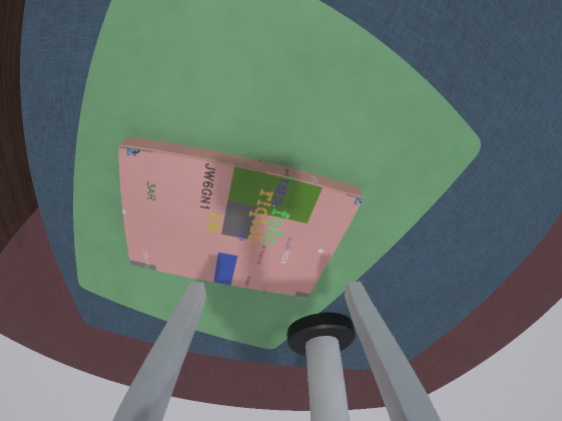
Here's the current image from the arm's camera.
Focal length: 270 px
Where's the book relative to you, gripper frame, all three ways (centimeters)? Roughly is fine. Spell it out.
three centimetres to the left, two centimetres up and six centimetres forward

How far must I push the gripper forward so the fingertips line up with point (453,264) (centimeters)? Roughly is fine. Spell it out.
ten centimetres

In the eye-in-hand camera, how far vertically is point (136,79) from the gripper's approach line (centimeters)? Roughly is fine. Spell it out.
thirteen centimetres up

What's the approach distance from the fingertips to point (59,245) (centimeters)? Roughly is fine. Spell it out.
nine centimetres

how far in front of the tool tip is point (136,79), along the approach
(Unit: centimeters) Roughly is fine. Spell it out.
five centimetres

